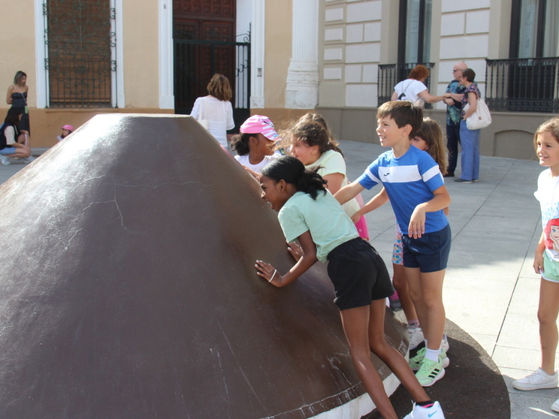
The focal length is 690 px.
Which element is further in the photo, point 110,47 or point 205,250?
point 110,47

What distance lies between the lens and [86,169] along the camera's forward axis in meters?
3.16

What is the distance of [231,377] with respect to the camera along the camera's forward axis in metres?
2.70

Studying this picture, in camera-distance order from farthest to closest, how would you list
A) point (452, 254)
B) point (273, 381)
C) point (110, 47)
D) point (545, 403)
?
1. point (110, 47)
2. point (452, 254)
3. point (545, 403)
4. point (273, 381)

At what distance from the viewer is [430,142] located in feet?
12.5

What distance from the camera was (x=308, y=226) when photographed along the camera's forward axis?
9.41 ft

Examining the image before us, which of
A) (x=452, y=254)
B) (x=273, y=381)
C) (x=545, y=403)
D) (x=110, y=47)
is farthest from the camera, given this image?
(x=110, y=47)

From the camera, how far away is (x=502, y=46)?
13.7 m

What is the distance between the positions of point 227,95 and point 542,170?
6133 millimetres

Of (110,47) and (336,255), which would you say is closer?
(336,255)

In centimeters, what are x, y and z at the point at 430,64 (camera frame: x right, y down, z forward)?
(326, -313, 1496)

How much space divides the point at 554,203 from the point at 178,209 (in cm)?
175

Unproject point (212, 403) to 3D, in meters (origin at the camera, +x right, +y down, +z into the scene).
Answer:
(-0.26, 0.74, 2.61)

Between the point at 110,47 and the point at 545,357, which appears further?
the point at 110,47

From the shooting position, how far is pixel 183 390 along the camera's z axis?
2.59 m

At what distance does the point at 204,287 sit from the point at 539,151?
5.59ft

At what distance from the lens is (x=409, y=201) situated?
132 inches

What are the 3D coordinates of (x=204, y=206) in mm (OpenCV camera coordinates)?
(-343, -12, 3151)

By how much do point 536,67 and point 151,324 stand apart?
12158 mm

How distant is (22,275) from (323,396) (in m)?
1.36

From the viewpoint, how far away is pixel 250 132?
14.9ft

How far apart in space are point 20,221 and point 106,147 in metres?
0.52

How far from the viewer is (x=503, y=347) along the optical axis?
13.3 ft
